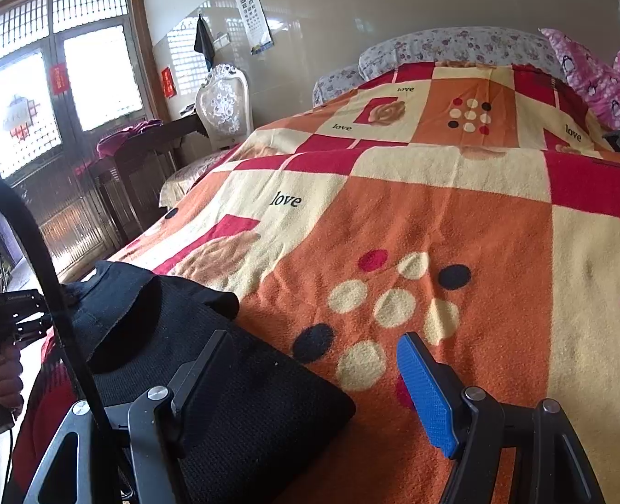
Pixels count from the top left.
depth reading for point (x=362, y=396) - 14.2 cm.
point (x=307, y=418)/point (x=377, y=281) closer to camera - Point (x=307, y=418).
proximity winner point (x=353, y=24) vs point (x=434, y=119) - Point (x=434, y=119).
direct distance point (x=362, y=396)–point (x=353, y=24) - 156.0 cm.
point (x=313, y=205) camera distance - 34.7 cm.
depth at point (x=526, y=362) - 12.2 cm.
